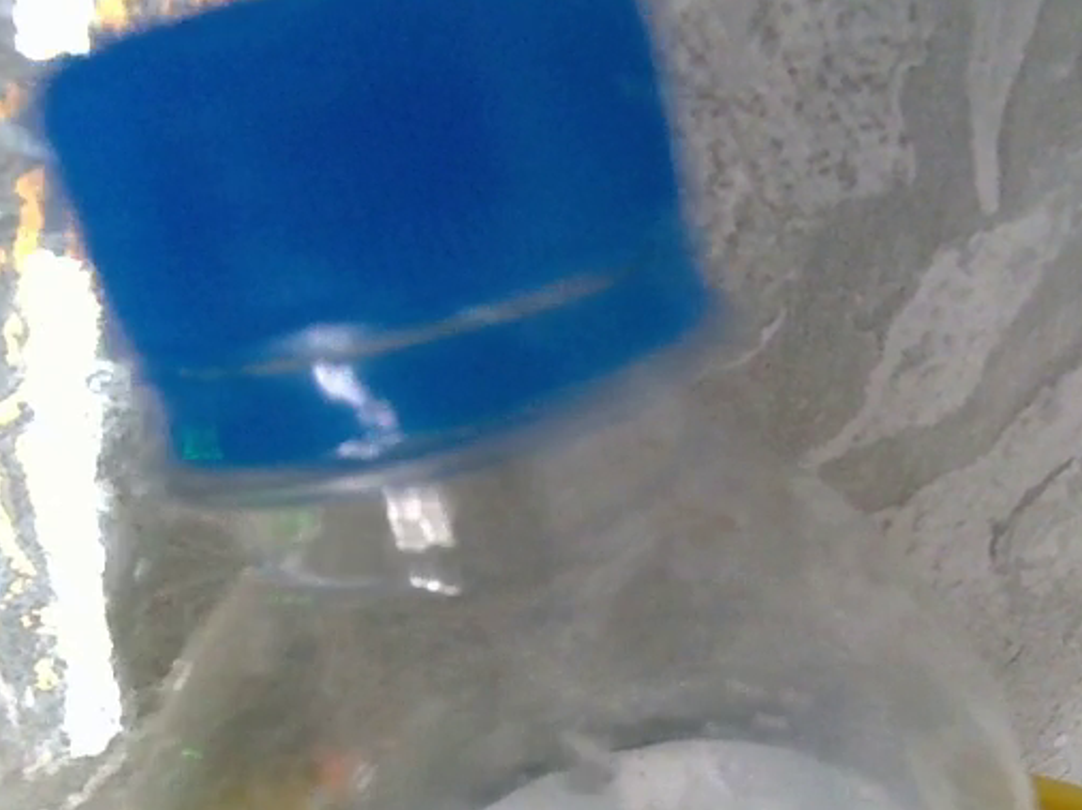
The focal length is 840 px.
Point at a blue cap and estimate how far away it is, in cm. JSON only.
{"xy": [379, 206], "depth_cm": 5.9}
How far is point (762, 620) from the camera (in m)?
0.07
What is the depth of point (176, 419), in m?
0.07
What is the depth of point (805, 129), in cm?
7.0
